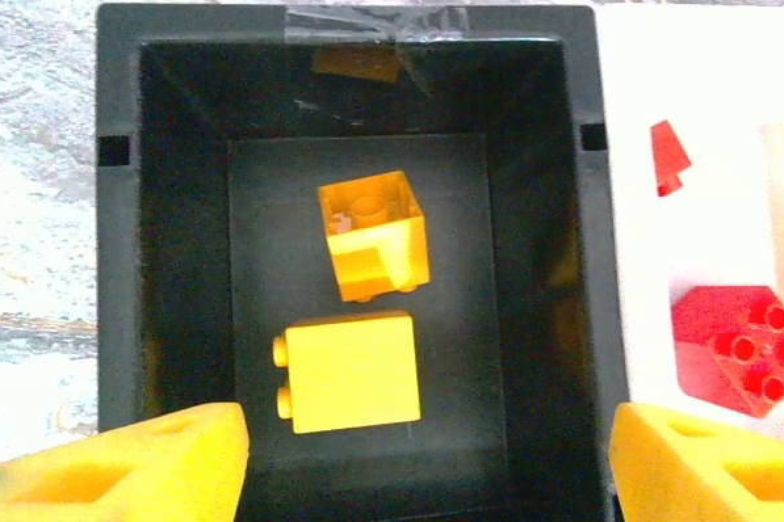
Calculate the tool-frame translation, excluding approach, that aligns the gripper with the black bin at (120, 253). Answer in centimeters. left 6.7 cm, up 2.1 cm
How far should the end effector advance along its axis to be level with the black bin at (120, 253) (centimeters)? ~3.0 cm
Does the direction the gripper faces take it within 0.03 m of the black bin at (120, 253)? no
